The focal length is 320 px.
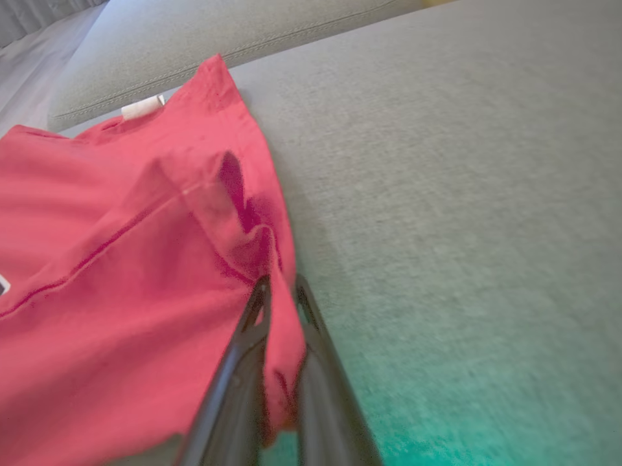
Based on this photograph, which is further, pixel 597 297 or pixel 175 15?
pixel 175 15

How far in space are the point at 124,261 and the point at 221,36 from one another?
0.395 m

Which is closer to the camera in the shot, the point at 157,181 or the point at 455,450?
the point at 455,450

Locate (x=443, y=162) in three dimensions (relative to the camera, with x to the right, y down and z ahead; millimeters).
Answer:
(56, -30, 144)

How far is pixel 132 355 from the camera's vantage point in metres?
0.098

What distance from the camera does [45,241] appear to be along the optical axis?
0.141m

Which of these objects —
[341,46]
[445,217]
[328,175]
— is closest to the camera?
[445,217]

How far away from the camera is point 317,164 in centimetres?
15.4

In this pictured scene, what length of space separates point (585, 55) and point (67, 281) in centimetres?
27.7

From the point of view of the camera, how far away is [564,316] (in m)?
0.098

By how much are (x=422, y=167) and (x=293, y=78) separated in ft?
0.415

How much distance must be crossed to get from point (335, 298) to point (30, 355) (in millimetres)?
112

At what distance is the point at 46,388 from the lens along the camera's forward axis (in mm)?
91

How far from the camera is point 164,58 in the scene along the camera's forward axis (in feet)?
1.324

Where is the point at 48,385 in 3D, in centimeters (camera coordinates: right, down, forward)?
(-8.7, 5.0, 9.2)

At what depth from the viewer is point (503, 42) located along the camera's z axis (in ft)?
0.691

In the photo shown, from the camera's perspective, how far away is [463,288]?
10.6 cm

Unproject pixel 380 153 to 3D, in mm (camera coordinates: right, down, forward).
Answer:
(31, -36, 153)

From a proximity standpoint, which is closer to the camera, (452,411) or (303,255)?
(452,411)

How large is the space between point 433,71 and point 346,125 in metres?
0.068

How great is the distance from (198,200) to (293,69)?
167mm

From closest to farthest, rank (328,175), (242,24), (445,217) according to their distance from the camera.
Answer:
1. (445,217)
2. (328,175)
3. (242,24)

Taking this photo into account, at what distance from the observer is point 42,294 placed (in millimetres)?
109
